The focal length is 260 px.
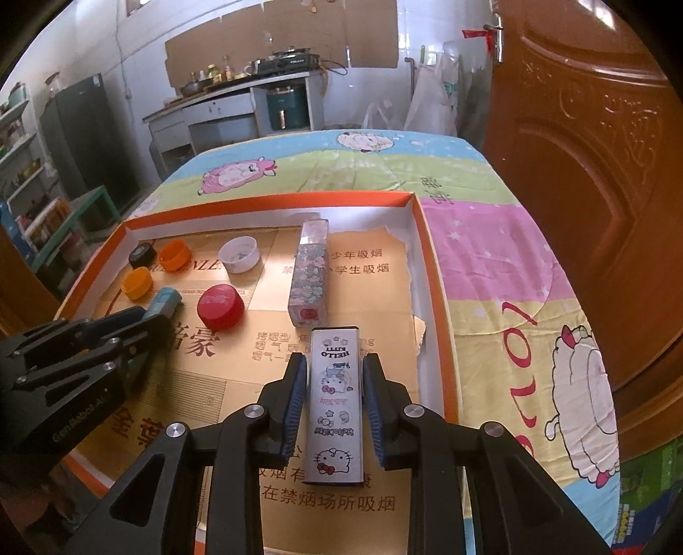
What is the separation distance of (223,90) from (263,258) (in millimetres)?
1521

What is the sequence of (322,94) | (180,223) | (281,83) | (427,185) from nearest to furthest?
(180,223)
(427,185)
(281,83)
(322,94)

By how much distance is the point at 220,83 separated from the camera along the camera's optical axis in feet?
3.522

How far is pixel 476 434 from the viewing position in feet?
0.223

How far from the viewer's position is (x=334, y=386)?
11.5 centimetres

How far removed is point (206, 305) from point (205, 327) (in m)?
0.016

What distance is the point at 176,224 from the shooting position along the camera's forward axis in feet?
0.708

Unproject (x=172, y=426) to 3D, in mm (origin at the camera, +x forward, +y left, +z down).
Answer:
(64, 52, 43)

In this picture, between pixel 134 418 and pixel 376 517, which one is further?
pixel 134 418

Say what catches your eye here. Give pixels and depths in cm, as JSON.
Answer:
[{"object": "blue lighter", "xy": [166, 298], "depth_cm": 15.5}]

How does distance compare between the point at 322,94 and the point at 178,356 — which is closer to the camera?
the point at 178,356

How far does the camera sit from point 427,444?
6.2cm

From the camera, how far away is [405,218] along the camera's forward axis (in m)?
0.188

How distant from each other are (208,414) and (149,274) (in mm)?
135

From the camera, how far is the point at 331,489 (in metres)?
0.094

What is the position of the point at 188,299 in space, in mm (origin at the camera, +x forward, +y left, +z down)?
(171, 108, 5)

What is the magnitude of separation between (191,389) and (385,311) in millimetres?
123

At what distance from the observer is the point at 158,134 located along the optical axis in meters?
1.267
